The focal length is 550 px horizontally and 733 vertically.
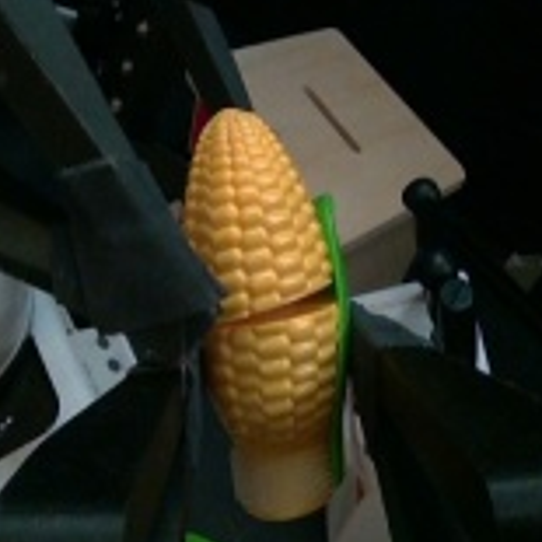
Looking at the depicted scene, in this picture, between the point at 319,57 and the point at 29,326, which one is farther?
the point at 319,57

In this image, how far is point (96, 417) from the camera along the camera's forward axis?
0.093 m

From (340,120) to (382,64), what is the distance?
167mm

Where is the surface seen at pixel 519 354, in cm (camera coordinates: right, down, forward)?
(20.1, 5.1, 45.3)

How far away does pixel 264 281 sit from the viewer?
0.119m

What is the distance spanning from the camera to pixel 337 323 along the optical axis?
12.5 centimetres

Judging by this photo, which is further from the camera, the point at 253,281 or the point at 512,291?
the point at 512,291

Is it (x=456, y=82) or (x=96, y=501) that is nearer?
(x=96, y=501)

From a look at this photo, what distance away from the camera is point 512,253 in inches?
19.67

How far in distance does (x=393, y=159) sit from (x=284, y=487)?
0.281m

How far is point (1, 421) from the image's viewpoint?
284 mm

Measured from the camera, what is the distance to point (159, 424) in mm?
92

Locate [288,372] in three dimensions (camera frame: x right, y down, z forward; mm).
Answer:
(4, 16, 119)

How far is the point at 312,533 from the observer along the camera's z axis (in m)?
0.328

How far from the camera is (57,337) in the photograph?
1.015 ft

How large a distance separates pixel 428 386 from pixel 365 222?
238mm

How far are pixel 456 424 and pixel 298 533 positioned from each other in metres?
0.257

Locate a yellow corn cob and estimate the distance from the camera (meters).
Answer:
(267,267), 0.119 meters
